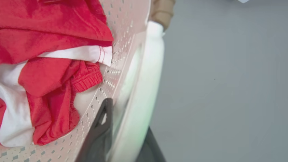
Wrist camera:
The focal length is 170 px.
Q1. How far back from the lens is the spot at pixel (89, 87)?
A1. That's 8 in.

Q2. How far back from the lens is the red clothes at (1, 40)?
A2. That's 6 in.

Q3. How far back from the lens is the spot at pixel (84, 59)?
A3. That's 7 in.

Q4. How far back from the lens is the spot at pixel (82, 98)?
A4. That's 8 in.

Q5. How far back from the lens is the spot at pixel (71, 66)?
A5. That's 7 in.

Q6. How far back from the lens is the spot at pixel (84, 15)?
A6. That's 7 in.

